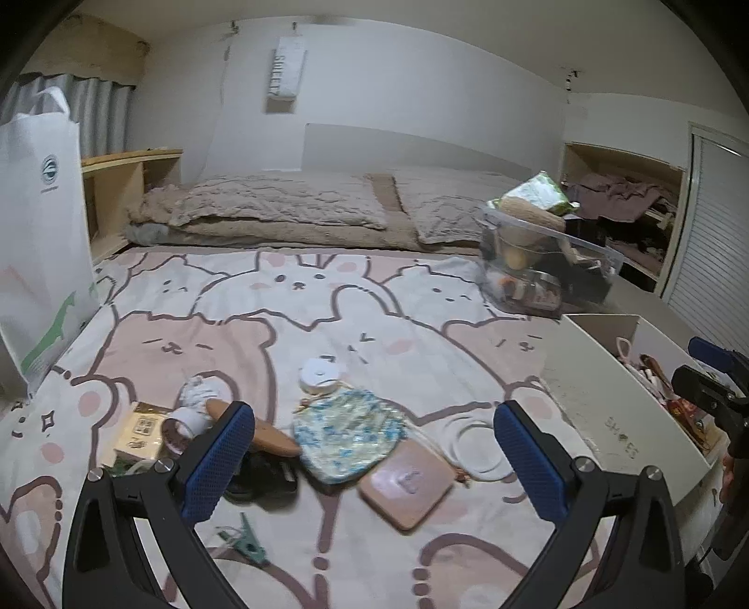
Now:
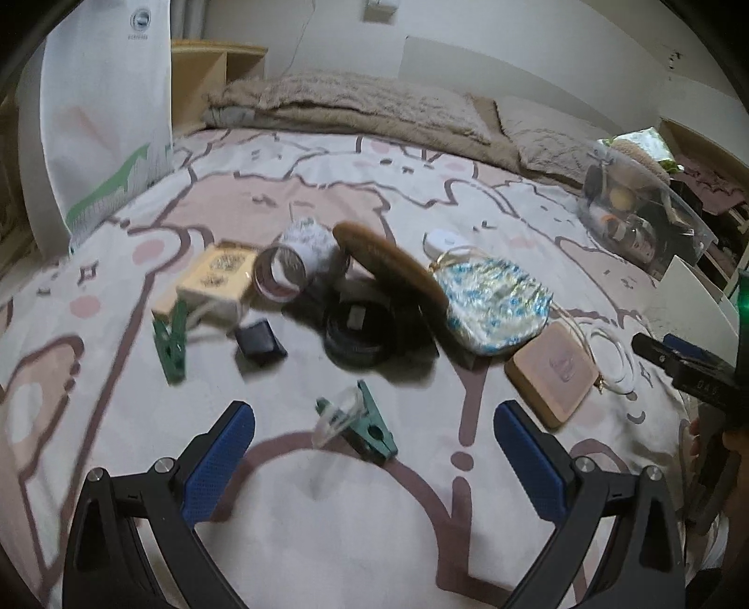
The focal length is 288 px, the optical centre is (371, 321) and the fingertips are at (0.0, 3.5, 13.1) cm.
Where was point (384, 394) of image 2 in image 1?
[261, 519]
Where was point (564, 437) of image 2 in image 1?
[417, 537]
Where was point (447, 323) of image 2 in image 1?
[302, 462]
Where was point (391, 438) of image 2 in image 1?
[263, 551]
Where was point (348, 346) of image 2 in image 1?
[230, 490]
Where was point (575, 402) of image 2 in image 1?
[424, 508]
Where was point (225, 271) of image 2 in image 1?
[143, 434]
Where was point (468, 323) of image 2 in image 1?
[319, 461]
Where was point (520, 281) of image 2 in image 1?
[373, 409]
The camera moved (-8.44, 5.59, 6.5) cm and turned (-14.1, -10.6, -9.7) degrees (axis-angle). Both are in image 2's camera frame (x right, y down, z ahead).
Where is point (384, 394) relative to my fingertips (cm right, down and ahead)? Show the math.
Match in image 1: (261, 519)
Lens distortion: too large to triangulate
Estimated depth: about 17.4 cm
Right of the camera = (x - centre x) * depth / focal length = (384 - 371) * 17.4 / 288 = 0.8 cm
Down from the camera = (y - centre y) * depth / focal length = (394 - 321) * 17.4 / 288 = 4.4 cm
From the fingertips = (right, down, depth) - fingertips = (0.8, 4.4, 17.4) - (0.0, 3.5, 13.1) = (0.8, 0.9, 4.3) cm
Between the fingers? no
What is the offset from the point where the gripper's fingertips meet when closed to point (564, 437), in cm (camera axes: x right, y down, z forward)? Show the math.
Match in image 1: (417, 537)
Lens distortion: too large to triangulate
Estimated depth: about 15.7 cm
Right of the camera: about 13.5 cm
Down from the camera: about 8.1 cm
From the fingertips = (right, down, depth) - fingertips = (13.5, 8.1, 15.7) - (0.0, 3.5, 13.1) = (13.5, 4.6, 2.6) cm
Between the fingers? no
